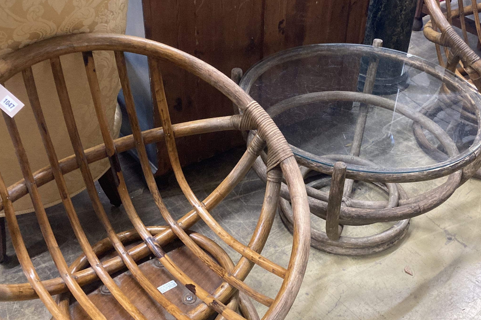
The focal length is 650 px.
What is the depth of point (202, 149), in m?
2.19
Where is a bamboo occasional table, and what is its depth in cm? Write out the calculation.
Pixel: (371, 137)
Edge pixels: (233, 73), (465, 180)
Size in pixels = √((465 - 233)² + (180 - 73)²) = 255 px
True size ≈ 76.0 cm
Distance = focal length · true size / size in pixels = 650 · 76.0 / 255 = 193.7 cm
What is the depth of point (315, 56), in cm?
200.2
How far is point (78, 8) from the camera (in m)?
1.54
